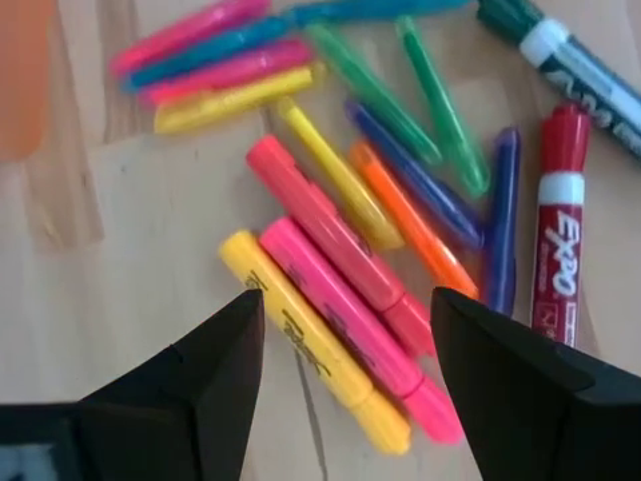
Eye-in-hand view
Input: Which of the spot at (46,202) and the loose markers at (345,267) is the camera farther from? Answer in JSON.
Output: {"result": "spot at (46,202)"}
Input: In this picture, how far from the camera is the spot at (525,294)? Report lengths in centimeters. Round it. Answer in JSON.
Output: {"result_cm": 19}
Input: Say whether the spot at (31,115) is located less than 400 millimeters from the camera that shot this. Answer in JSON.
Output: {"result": true}
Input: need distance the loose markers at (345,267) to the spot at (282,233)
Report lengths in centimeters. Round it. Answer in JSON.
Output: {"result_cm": 3}
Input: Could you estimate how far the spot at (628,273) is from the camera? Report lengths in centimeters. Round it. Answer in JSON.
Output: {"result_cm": 18}
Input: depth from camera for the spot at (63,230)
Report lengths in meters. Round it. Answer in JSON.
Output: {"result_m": 0.23}
